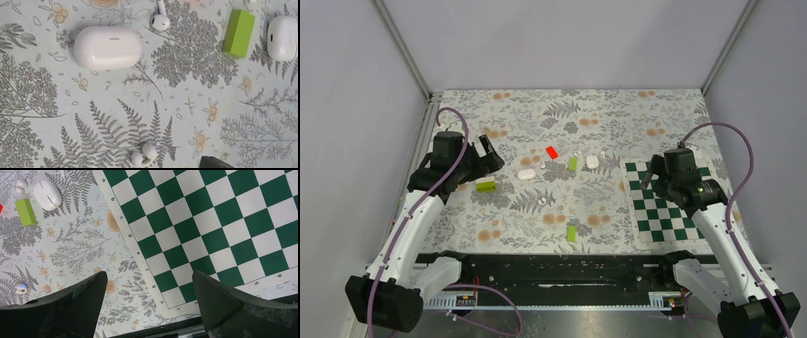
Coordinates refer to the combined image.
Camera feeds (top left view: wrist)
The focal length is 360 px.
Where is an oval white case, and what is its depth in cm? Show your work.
Location: (107, 47)
Endpoints: (72, 47), (142, 49)
Size in the image = sqrt((142 - 72)^2 + (49 - 47)^2) = 70 px
Real size: about 6.7 cm
Depth = focal length * real size / size in the image = 360 * 6.7 / 70 = 34.5 cm
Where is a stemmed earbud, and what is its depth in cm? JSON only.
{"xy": [160, 18], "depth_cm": 35.8}
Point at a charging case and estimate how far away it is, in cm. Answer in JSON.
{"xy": [284, 38], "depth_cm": 41.7}
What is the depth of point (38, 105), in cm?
32.5
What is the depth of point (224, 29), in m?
0.41
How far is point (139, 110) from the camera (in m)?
0.37
